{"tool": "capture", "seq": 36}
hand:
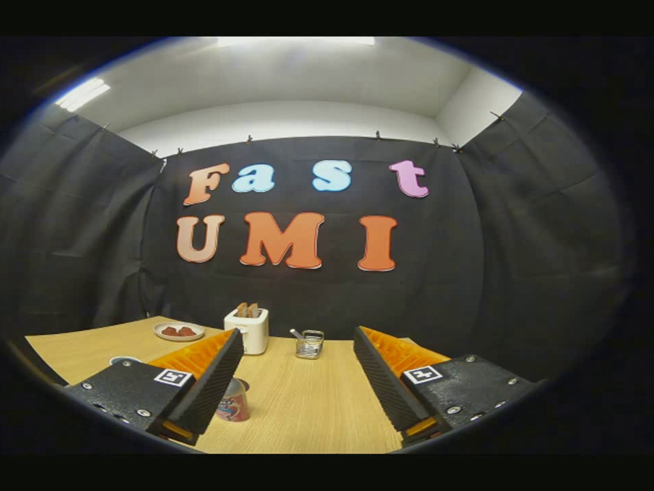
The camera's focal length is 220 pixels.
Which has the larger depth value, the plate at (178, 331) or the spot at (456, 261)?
The spot at (456, 261).
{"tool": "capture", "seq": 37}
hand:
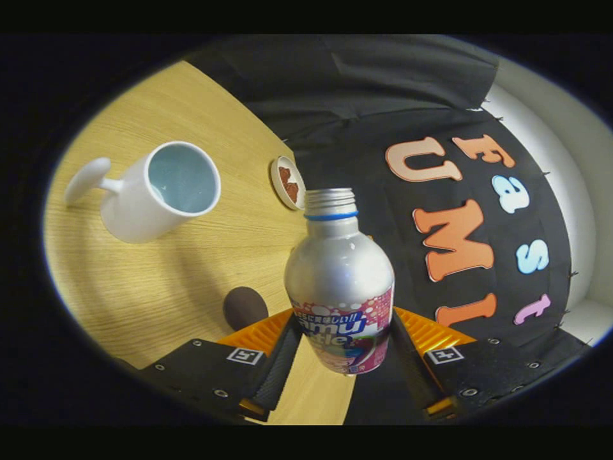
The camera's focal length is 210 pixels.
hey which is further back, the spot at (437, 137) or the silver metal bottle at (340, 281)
The spot at (437, 137).
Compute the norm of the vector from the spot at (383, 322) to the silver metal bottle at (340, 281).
About 50 mm.
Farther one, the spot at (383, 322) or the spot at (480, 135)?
The spot at (480, 135).
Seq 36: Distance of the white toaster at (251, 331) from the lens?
About 662 mm.
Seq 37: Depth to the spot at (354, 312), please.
About 100 mm.
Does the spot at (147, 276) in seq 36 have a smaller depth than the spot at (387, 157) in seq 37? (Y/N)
N.
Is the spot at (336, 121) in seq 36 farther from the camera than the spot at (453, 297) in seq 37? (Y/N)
Y.
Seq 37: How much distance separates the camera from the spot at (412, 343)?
About 83 mm.
